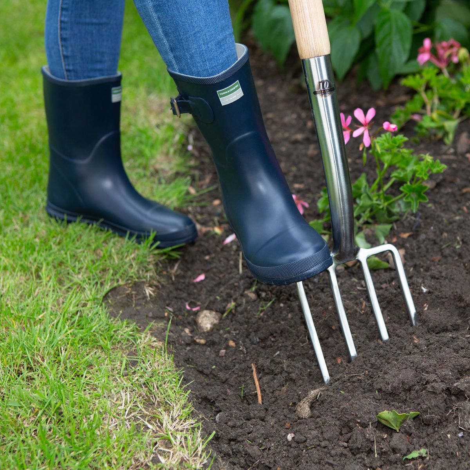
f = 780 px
| the surface at column 139, row 239 observed depth | 112cm |
| the navy rubber boot seen at column 251, row 175 depth (from camera) | 95cm |
| point-to-point distance the boot sole seen at column 114, row 227–the boot strap buckle seen at column 192, row 108 | 29cm |
